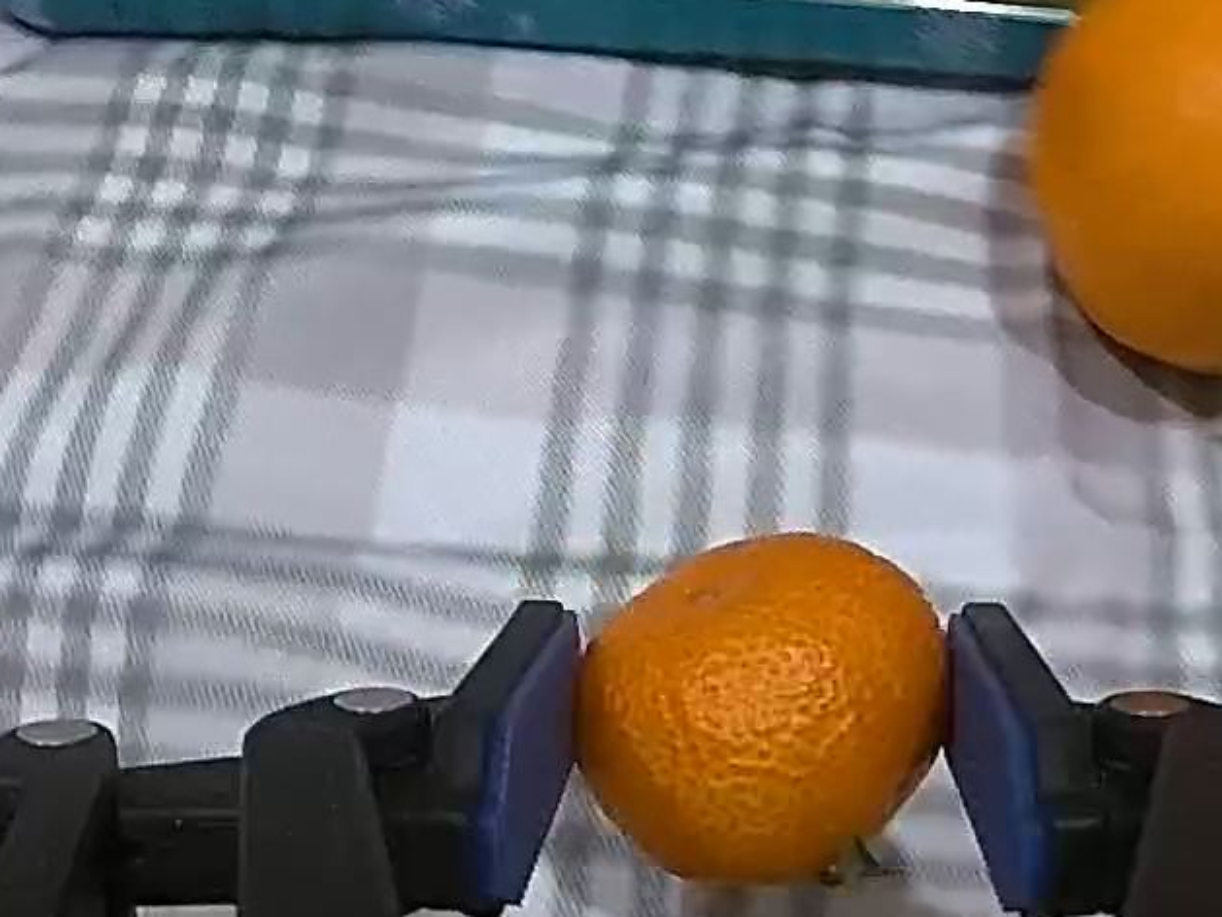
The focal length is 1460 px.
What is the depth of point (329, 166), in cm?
25.1
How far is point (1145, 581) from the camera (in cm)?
21.6
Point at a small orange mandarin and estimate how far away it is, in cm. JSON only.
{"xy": [758, 702], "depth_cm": 12.7}
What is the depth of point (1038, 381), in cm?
23.7
